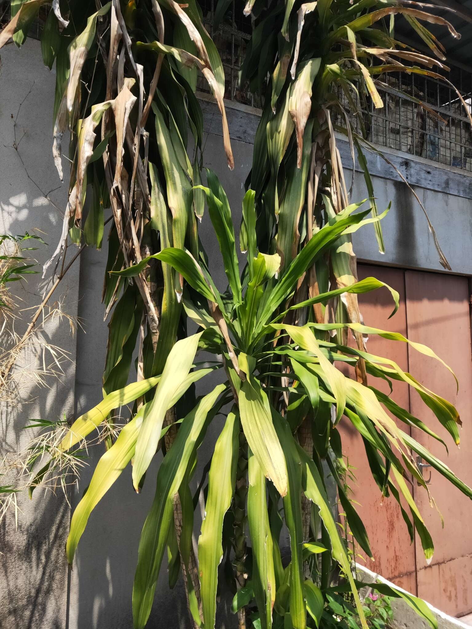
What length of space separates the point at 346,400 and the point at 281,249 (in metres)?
0.56

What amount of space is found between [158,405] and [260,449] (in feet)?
0.79

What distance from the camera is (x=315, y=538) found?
1528 mm

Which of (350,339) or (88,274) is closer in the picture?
(88,274)

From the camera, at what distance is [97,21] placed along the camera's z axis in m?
1.38

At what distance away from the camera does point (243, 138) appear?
2309 mm

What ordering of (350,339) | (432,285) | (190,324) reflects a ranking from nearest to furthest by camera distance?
(190,324)
(350,339)
(432,285)

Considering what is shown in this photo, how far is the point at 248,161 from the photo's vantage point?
90.4 inches

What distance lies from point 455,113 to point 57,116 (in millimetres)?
2876

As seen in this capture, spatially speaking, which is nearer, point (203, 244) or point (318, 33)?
point (318, 33)

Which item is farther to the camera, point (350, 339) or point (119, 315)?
point (350, 339)

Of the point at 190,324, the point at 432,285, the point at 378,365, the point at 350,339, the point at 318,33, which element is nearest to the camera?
the point at 378,365

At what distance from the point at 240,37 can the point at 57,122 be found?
5.16 ft

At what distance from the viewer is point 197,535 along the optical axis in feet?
6.37

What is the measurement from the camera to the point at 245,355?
125 centimetres

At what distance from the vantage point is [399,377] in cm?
127

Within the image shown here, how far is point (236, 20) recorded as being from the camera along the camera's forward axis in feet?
7.96

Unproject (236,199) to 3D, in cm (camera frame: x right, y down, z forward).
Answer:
(0, -53, 222)

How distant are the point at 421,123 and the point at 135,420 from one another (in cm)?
277

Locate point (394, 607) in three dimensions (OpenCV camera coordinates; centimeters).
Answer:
(62, 116, 191)

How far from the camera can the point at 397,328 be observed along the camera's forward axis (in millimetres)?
2773

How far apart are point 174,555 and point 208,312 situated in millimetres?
671

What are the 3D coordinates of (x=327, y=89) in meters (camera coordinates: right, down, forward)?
(0.31, -0.76, 1.64)
